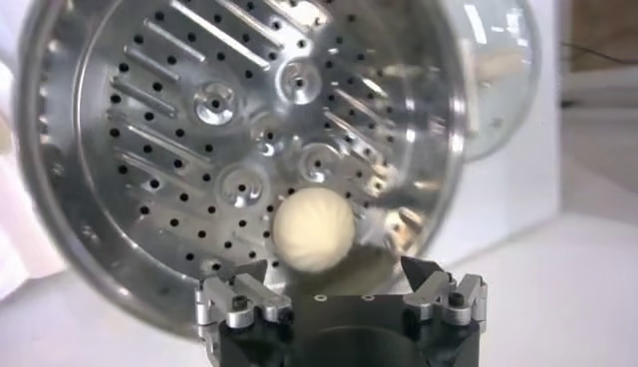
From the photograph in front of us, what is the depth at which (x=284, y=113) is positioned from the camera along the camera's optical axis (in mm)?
285

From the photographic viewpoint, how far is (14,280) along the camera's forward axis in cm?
35.3

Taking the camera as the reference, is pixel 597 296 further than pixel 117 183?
Yes

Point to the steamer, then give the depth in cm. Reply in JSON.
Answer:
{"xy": [200, 150], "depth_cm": 27.1}

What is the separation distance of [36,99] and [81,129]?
2.52 inches

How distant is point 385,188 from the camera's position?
0.326m

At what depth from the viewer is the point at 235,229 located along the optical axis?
0.294 metres

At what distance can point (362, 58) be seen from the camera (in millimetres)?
299

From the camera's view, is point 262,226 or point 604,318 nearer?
point 262,226

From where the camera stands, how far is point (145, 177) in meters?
0.262

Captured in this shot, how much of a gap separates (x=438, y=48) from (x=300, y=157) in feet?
0.467

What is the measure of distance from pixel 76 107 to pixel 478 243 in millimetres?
607

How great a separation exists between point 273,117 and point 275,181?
5.6cm

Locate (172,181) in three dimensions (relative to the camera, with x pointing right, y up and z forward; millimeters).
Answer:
(-122, 7, 269)

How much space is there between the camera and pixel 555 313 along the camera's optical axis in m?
0.439

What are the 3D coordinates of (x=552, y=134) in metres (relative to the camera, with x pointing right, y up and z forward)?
(0.428, 0.103, 0.602)

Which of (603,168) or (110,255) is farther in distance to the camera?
(603,168)

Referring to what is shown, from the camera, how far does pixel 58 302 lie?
0.384 m
